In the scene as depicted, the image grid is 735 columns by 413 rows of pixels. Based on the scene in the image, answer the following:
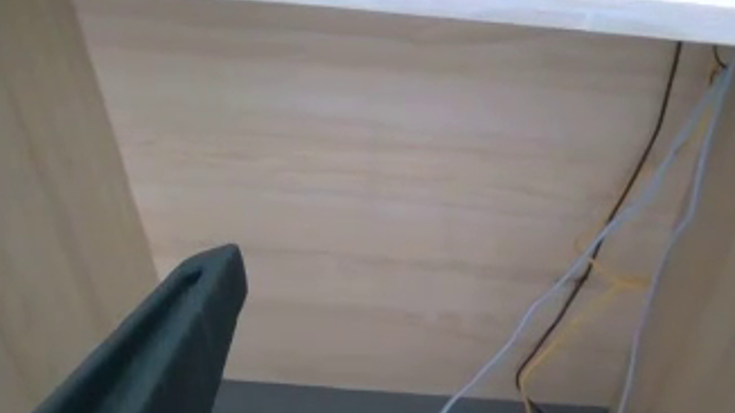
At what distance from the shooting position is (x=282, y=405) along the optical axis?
118.8 centimetres

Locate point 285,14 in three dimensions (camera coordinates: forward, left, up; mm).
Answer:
(843, 85, 201)

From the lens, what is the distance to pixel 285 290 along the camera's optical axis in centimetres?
111.4

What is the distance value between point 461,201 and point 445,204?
0.021m

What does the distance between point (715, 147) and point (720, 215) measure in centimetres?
8.4

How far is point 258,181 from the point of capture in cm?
98.7

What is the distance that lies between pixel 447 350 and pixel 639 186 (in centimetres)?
41.9

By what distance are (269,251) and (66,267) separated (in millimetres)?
276

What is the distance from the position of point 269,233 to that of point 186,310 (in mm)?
934

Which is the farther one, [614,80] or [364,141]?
[364,141]

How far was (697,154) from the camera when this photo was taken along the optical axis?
840 mm

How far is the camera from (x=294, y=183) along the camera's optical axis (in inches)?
38.63

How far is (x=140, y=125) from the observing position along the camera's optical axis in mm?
957

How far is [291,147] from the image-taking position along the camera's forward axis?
94.5 cm

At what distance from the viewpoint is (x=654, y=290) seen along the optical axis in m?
0.972

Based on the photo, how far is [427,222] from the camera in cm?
98.9

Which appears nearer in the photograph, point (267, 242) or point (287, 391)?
point (267, 242)

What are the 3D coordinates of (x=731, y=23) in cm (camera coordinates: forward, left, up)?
(31.1, -15.6, 7.9)

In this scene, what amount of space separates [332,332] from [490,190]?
375 mm

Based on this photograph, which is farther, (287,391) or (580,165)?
(287,391)

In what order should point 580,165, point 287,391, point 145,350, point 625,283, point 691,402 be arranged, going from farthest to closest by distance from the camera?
point 287,391
point 625,283
point 580,165
point 691,402
point 145,350

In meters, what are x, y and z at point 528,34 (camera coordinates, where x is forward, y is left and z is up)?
(0.808, -0.174, 0.183)

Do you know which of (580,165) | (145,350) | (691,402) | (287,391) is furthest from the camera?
(287,391)
